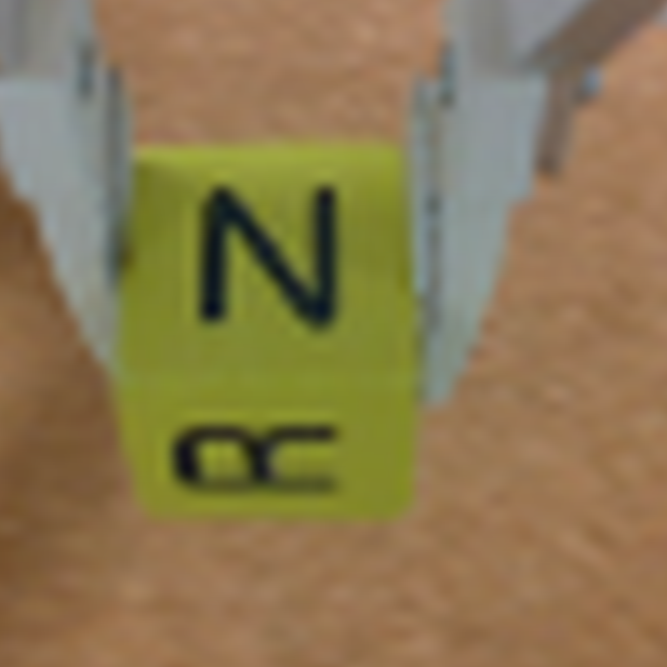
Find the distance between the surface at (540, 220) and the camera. 0.424 m
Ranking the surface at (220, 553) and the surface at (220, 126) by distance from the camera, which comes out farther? the surface at (220, 126)
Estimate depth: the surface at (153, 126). 0.444 m
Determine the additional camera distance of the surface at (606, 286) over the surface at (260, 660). 0.055 m
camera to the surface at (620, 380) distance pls 0.396 m
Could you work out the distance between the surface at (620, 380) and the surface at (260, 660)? 0.127 m
